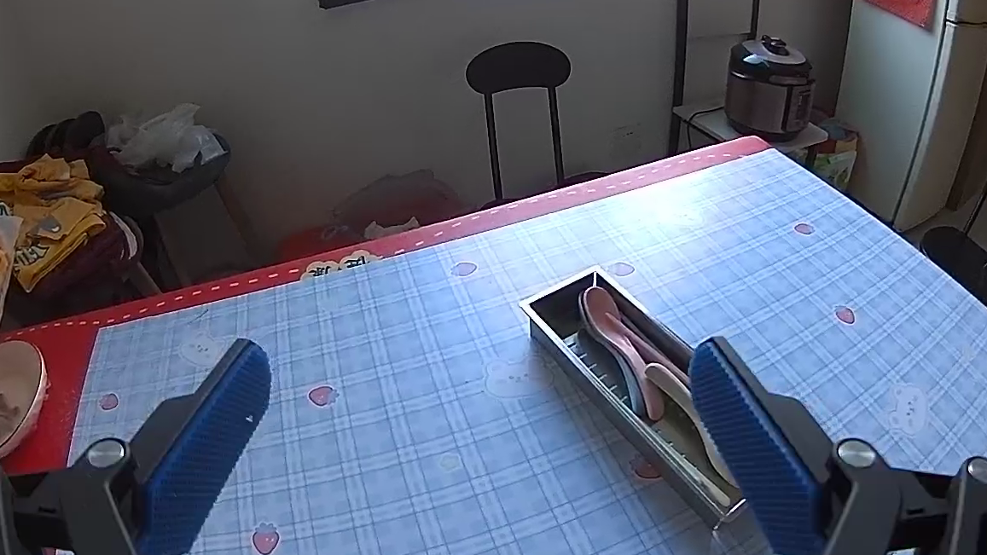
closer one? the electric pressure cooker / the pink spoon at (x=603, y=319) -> The pink spoon.
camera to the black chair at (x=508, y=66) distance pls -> 121.5 centimeters.
